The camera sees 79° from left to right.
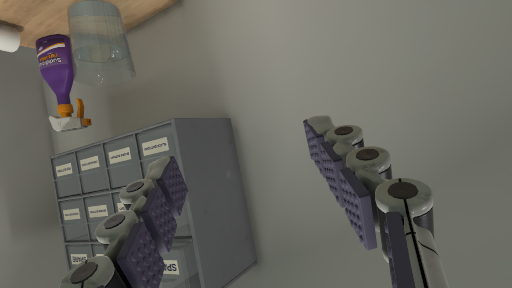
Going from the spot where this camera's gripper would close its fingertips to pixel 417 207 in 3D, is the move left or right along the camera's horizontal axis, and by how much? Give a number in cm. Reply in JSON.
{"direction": "right", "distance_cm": 4.7}

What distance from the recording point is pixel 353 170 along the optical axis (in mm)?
108

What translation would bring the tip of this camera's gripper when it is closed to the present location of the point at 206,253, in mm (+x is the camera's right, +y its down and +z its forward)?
(-75, 166, 363)

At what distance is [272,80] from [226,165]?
0.601ft

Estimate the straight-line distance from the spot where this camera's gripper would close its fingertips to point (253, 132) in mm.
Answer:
471

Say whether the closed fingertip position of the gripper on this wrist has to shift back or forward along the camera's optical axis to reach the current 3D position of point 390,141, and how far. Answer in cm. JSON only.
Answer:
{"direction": "forward", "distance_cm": 34.4}

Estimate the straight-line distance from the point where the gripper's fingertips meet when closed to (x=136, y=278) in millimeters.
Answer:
66

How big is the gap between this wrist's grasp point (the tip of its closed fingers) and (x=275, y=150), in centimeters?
45.0

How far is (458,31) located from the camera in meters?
0.438

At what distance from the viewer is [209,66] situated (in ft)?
2.173

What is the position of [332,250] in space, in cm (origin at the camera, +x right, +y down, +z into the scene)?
(13.5, 18.8, 55.3)

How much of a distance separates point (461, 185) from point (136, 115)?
2.288 feet

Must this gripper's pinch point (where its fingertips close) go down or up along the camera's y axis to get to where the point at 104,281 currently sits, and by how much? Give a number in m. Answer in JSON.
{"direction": "down", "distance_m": 0.026}

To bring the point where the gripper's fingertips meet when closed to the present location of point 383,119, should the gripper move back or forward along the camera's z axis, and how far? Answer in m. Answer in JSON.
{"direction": "forward", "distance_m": 0.347}

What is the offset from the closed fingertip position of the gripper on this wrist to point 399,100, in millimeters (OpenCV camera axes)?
(226, -80, 333)

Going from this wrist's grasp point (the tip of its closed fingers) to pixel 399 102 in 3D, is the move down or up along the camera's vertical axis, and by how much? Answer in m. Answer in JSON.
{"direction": "up", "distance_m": 0.077}

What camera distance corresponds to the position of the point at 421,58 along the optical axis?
0.463 m

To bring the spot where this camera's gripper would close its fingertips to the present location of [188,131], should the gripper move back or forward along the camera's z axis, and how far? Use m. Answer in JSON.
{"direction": "forward", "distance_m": 0.378}

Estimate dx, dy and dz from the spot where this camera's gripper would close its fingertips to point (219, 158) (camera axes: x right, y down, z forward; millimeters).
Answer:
(-63, 14, 436)

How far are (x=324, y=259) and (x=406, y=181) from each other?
0.516 meters
